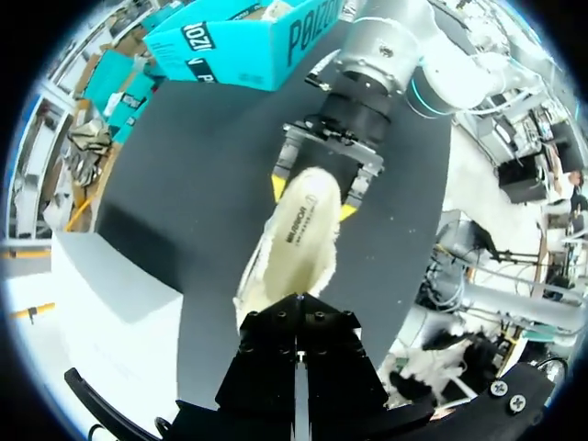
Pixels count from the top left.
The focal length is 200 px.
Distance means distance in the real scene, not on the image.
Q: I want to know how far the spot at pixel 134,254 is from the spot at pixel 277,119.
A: My estimate is 35.2 cm.
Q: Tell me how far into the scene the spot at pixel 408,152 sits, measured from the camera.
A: I'd estimate 30.7 cm.
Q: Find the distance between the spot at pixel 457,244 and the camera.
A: The spot at pixel 457,244 sits about 77.1 cm away.
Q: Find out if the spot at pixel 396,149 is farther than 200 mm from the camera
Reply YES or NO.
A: YES.
